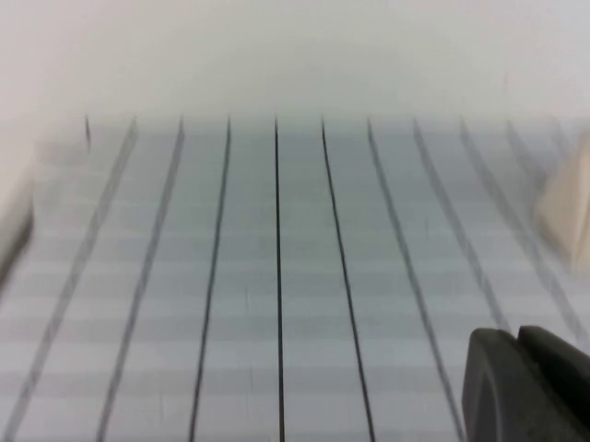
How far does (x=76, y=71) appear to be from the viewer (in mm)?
563

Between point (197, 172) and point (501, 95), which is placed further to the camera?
point (501, 95)

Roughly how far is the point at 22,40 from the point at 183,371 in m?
0.394

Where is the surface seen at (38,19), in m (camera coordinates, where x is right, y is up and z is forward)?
(-0.240, 0.198, 0.532)

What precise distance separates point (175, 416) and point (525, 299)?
24.3 cm

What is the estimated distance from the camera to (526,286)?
1.299 ft

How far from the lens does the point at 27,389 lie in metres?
0.319

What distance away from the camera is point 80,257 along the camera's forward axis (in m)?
0.413

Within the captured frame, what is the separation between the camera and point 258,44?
21.83 inches

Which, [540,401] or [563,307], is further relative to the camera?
[563,307]

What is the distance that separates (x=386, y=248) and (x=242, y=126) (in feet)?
0.786

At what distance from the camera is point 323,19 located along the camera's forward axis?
1.782 feet

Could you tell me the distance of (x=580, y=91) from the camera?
59.7 cm

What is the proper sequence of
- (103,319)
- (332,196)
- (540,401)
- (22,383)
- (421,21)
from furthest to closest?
(421,21)
(332,196)
(103,319)
(22,383)
(540,401)

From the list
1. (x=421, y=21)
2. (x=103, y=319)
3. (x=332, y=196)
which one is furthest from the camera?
(x=421, y=21)

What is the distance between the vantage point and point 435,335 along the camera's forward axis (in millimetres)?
356

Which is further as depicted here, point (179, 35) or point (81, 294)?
point (179, 35)

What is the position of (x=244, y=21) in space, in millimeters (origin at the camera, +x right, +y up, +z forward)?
(-45, 201, 541)

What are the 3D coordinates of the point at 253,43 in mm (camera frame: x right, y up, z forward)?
(-38, 184, 554)

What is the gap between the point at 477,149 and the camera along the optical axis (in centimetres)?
55.7

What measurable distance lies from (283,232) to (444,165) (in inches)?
7.41

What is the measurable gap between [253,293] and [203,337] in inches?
1.98

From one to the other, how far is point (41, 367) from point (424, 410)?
0.730ft
